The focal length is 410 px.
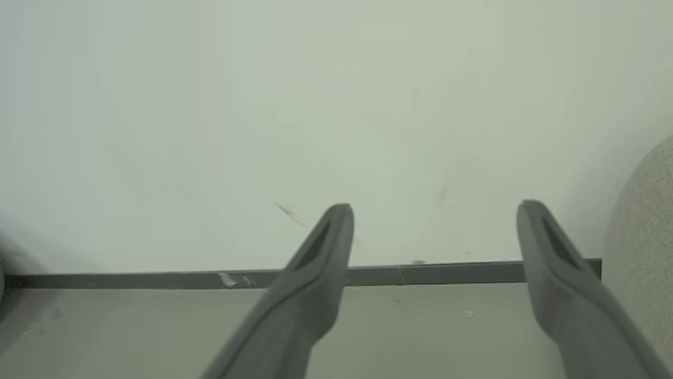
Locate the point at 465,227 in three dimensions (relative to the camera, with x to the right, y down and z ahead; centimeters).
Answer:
(19.3, 5.7, 60.1)

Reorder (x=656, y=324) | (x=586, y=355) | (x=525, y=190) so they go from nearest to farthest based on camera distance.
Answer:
1. (x=586, y=355)
2. (x=656, y=324)
3. (x=525, y=190)

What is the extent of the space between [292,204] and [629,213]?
48.1cm

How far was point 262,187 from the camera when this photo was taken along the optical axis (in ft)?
2.22

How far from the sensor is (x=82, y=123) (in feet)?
2.34

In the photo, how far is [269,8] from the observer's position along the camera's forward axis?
1.620 feet

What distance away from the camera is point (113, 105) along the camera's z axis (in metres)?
0.67

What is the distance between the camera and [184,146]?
674 millimetres

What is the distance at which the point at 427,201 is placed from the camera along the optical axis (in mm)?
592

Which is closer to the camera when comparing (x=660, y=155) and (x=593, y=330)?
(x=593, y=330)

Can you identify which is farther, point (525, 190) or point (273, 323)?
point (525, 190)

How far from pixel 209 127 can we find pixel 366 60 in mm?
263

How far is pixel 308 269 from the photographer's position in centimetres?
8.9

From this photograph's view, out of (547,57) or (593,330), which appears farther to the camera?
(547,57)

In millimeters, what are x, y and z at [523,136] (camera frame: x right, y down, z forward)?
(227, -66, 481)

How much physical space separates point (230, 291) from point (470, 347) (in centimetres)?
49.0

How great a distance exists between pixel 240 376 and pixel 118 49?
631 mm

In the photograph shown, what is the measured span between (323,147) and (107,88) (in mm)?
318

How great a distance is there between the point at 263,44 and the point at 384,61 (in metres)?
0.15

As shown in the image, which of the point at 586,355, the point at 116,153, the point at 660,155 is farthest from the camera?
the point at 116,153

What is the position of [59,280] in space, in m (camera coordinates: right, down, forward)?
(-0.623, 0.209, 1.061)

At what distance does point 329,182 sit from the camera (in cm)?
62.8

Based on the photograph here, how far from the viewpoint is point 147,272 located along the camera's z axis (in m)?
0.94
